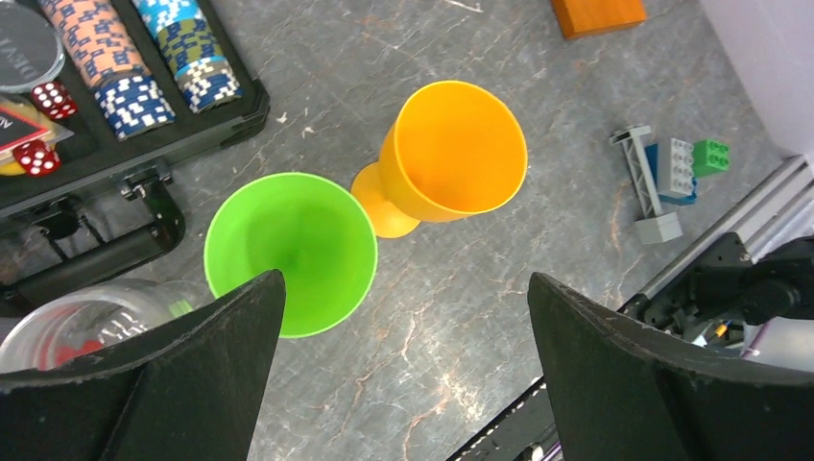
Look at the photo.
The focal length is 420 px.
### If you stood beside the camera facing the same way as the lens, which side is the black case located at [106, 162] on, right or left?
left

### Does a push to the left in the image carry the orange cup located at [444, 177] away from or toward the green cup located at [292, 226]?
toward

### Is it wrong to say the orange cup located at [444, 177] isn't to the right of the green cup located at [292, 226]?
yes

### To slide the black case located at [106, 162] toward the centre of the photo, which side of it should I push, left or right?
left

